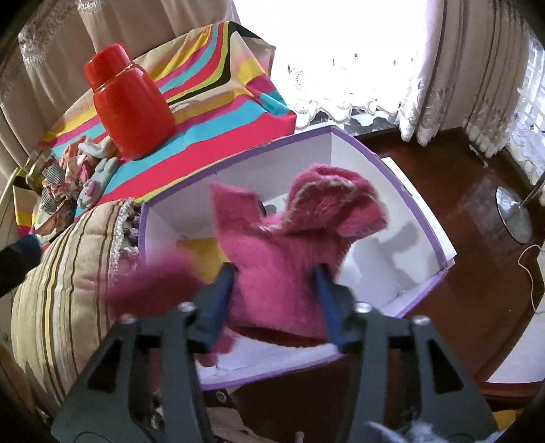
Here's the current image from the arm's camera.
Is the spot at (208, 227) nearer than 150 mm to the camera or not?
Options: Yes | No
No
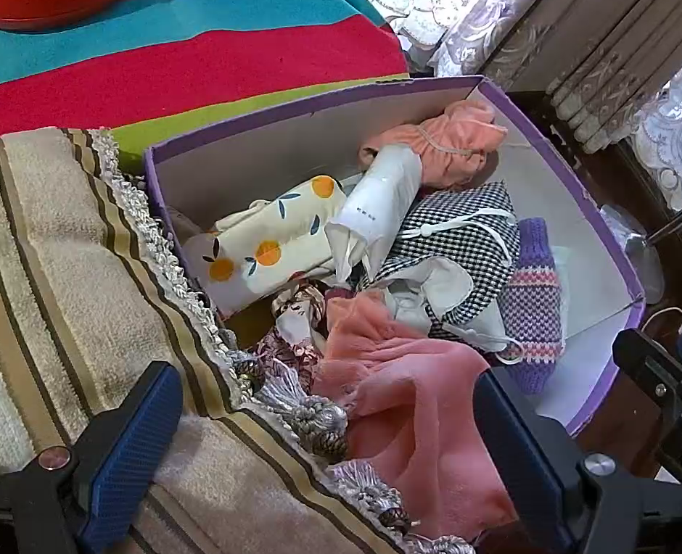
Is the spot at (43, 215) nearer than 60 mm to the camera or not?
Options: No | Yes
No
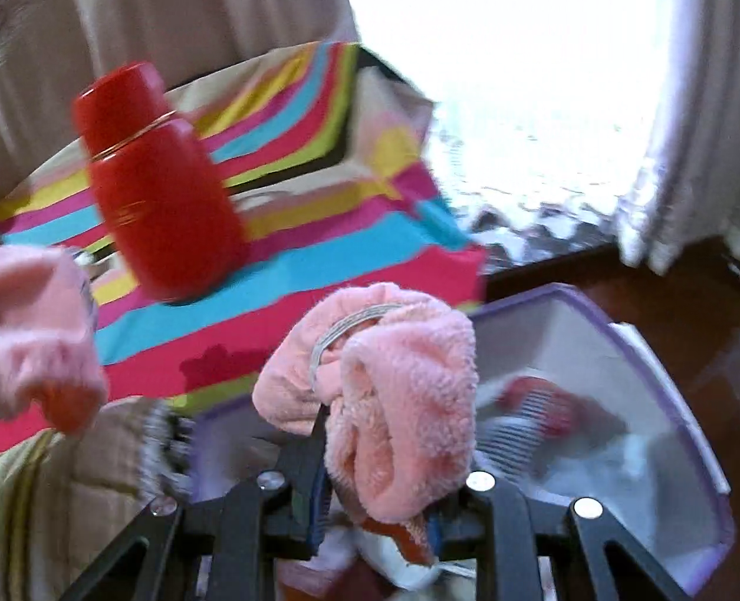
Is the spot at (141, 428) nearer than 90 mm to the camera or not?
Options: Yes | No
No
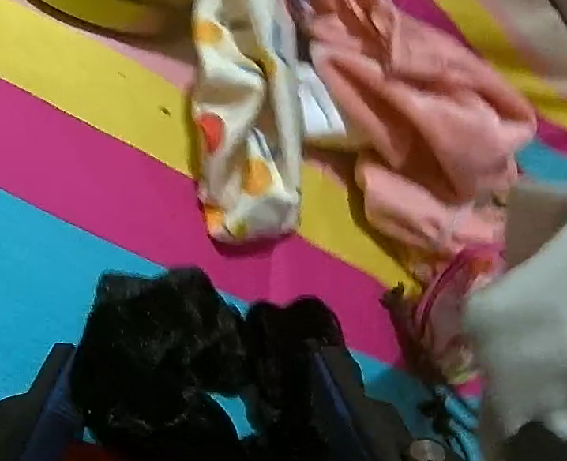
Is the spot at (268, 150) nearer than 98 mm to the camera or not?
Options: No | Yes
No
